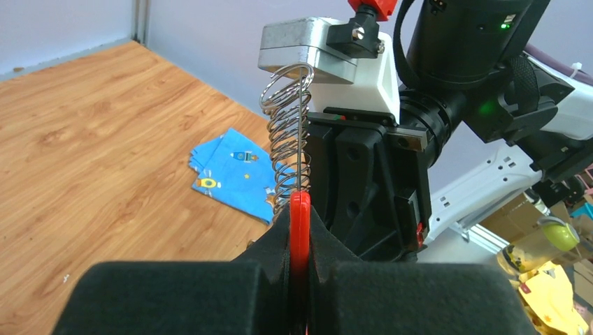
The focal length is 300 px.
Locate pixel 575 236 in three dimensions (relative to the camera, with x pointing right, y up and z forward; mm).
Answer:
(595, -145, 648)

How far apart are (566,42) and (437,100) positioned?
54.9cm

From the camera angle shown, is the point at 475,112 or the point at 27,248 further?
the point at 27,248

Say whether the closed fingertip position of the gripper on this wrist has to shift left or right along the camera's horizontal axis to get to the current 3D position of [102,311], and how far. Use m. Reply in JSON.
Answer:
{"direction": "left", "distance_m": 0.020}

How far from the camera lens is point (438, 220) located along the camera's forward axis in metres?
0.46

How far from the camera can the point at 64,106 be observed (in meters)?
0.55

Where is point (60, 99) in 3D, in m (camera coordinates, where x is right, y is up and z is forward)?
(-0.455, 0.134, 0.561)

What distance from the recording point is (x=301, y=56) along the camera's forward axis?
13.9cm

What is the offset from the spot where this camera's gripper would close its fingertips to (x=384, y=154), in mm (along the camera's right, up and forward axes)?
(45, 27, 14)

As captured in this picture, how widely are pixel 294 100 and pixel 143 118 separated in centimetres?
57.9

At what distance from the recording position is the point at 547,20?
540 millimetres

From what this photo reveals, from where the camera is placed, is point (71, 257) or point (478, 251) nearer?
point (71, 257)

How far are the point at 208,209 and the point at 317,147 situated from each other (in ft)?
1.33

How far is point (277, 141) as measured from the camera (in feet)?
0.48

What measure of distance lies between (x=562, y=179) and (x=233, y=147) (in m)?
0.55

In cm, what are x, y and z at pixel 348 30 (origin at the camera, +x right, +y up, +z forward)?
(2.1, 6.2, 13.3)

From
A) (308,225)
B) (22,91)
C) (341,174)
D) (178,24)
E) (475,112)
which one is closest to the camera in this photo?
(308,225)

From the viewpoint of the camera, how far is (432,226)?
461mm

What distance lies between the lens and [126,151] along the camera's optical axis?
21.50 inches

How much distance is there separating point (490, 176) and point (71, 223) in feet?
2.00

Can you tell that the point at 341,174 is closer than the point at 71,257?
Yes

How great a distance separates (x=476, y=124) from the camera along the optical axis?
0.24m

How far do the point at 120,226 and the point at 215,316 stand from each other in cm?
50.2

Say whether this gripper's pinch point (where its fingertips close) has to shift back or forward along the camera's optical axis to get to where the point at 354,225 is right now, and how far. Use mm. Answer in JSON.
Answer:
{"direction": "forward", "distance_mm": 25}

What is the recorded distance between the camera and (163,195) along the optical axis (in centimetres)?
51.7

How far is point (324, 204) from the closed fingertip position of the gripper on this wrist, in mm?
39

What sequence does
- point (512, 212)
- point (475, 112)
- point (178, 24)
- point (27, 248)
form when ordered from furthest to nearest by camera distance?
point (512, 212), point (178, 24), point (27, 248), point (475, 112)
